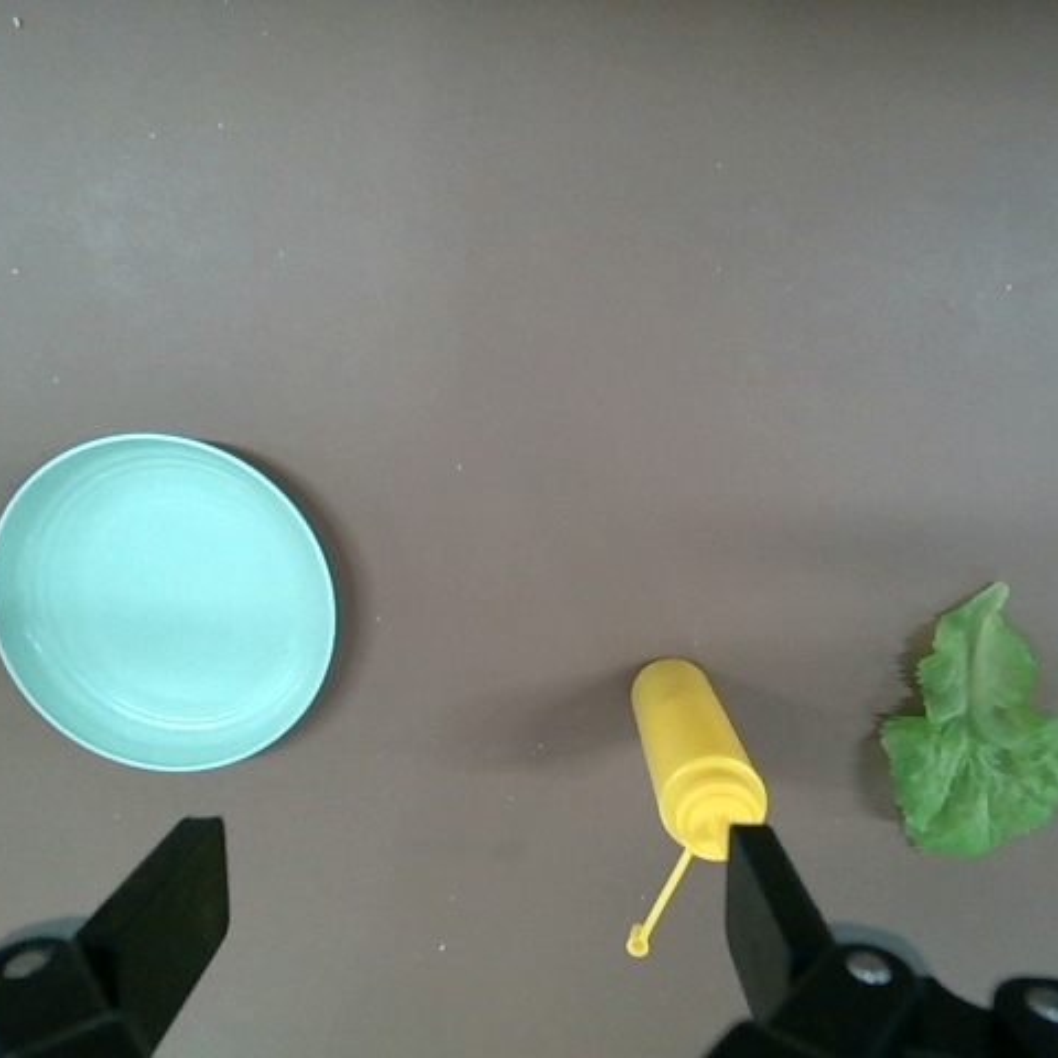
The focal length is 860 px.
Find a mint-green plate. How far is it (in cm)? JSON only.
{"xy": [162, 594], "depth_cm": 49.8}
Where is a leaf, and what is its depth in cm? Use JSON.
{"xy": [984, 765], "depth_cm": 51.0}
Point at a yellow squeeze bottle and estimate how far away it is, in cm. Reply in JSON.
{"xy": [708, 787], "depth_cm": 37.0}
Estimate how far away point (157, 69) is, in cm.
44.4
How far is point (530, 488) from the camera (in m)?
0.488
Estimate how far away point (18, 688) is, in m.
0.517
